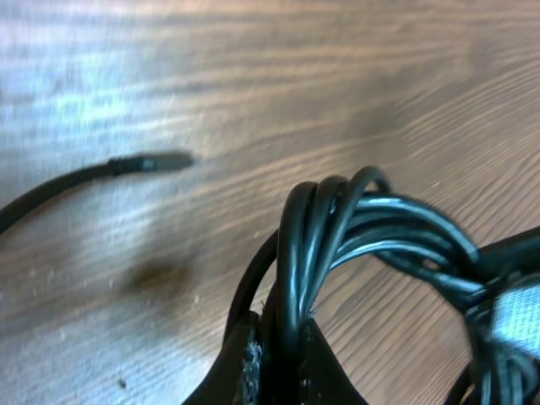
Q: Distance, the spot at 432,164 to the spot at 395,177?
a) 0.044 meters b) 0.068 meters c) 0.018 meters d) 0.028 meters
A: a)
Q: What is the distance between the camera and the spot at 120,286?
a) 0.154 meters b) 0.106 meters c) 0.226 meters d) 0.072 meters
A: a)
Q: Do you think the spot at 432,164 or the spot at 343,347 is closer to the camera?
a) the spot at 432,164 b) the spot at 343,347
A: b)
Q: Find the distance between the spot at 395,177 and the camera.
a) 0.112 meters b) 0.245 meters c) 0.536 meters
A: b)
